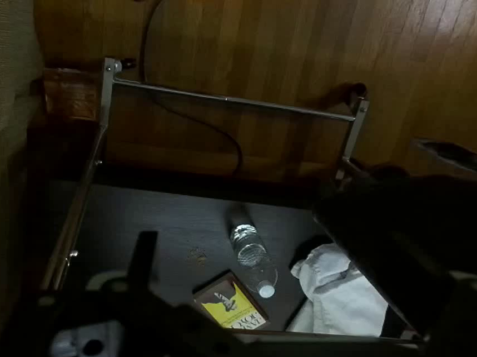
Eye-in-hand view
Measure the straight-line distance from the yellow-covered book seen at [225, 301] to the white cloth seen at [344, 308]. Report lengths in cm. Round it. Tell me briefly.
About 26 cm, straight-line.
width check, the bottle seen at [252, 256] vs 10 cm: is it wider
No
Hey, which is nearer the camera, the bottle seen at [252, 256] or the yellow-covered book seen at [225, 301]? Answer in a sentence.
That would be the bottle.
